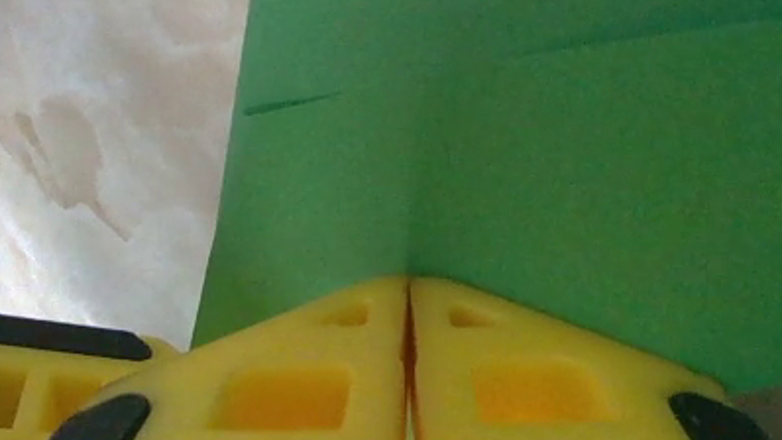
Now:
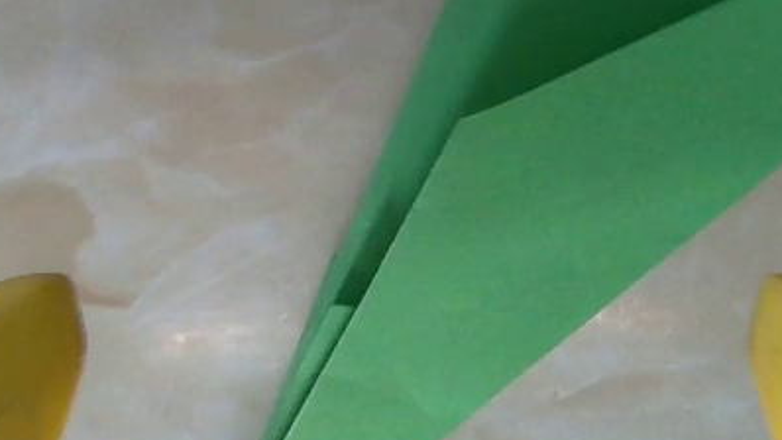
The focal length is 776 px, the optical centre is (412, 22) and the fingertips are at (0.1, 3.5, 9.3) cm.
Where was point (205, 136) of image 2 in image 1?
[154, 109]
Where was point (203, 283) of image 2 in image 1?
[166, 249]
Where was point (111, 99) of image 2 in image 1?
[99, 49]
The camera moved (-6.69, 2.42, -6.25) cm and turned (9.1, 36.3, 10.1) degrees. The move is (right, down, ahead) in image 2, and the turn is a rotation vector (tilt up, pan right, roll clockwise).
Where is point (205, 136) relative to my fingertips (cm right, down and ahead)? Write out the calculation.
In image 1: (154, 109)
Lens distortion: small
Without the rotation = (154, 109) rotated by (-9.1, -36.3, -10.1) degrees = (-666, 484)
Shift in x = -666 - 205 = -871 px
Pixels from centre = -666 - 412 = -1078 px
Depth = (focal length * move right - pixels from centre * move ahead) / shift = (776 * (-6.69) - (-1078) * (-6.25)) / (-871) = (-5191.44 - 6737.5) / (-871) = -11928.94 / (-871) = 13.7 cm
Right of the camera = (x - centre x) * depth / focal length = (205 - 412) * 13.7 / 776 = -3.7 cm
Down from the camera = (y - centre y) * depth / focal length = (136 - 22) * 13.7 / 776 = 2.0 cm
Offset = (right, down, depth) - fingertips = (-3.7, 2.0, 13.7) - (0.1, 3.5, 9.3) = (-3.8, -1.5, 4.4) cm
Between the fingers? no
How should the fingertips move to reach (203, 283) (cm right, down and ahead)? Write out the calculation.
In image 1: (166, 249)
Lens distortion: small
Without the rotation = (166, 249) rotated by (-9.1, -36.3, -10.1) degrees = (-612, 723)
Shift in x = -612 - 203 = -815 px
Pixels from centre = -612 - 412 = -1024 px
Depth = (focal length * move right - pixels from centre * move ahead) / shift = (776 * (-6.69) - (-1024) * (-6.25)) / (-815) = (-5191.44 - 6400) / (-815) = -11591.44 / (-815) = 14.2 cm
Right of the camera = (x - centre x) * depth / focal length = (203 - 412) * 14.2 / 776 = -3.8 cm
Down from the camera = (y - centre y) * depth / focal length = (283 - 22) * 14.2 / 776 = 4.8 cm
Offset = (right, down, depth) - fingertips = (-3.8, 4.8, 14.2) - (0.1, 3.5, 9.3) = (-3.9, 1.3, 4.9) cm
Between the fingers? no
